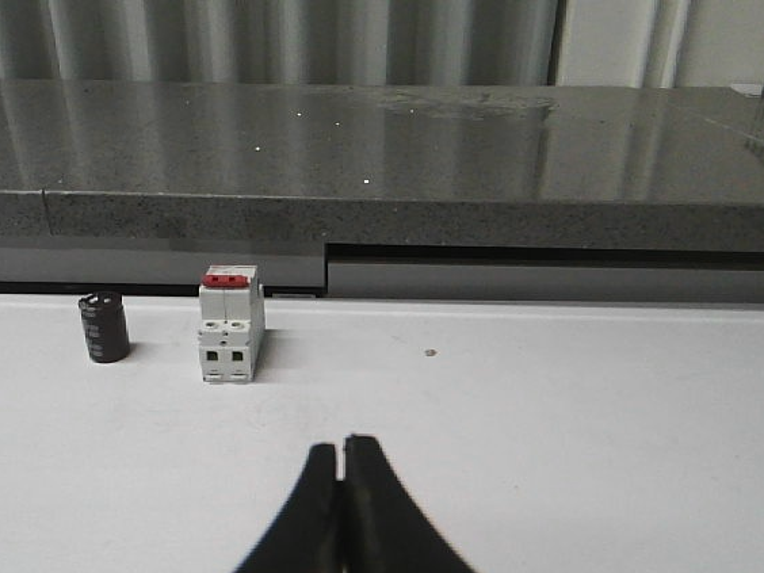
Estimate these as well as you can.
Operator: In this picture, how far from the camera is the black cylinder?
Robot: 477 mm
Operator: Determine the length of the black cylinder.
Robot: 52 mm
